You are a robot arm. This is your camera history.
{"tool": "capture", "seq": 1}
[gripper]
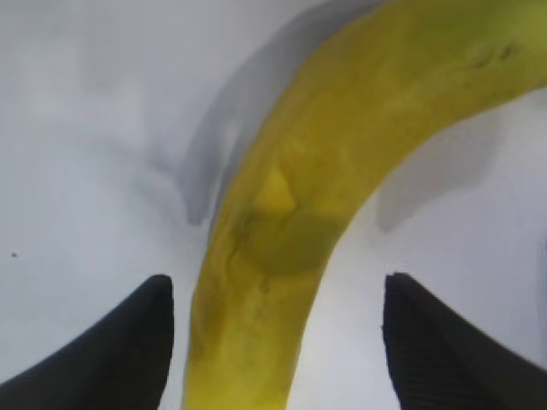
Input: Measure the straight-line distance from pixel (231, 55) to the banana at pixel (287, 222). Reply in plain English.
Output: Around 5.8 centimetres.
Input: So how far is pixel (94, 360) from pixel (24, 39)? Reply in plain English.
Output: ~10.6 centimetres
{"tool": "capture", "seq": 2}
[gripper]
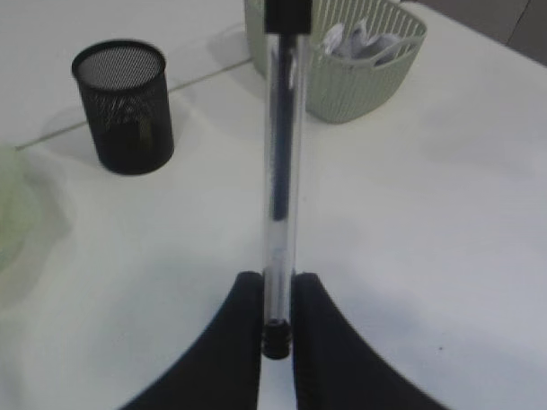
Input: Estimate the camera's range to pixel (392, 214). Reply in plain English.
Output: It's roughly 44.6 centimetres from the lens.
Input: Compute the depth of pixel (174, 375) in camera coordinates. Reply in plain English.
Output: Its depth is about 7.4 centimetres.
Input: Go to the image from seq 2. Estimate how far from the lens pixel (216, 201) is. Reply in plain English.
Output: Estimated at 44.2 centimetres.
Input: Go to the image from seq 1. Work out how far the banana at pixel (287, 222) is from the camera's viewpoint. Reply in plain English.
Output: It's roughly 10.8 centimetres from the lens.
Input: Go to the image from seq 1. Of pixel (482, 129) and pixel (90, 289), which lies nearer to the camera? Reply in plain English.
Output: Pixel (482, 129), I think.
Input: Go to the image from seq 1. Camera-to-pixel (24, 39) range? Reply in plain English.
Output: Looks like 13.5 centimetres.
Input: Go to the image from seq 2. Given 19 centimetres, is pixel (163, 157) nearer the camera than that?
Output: no
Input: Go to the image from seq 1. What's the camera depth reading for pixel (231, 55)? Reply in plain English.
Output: Approximately 13.3 centimetres.
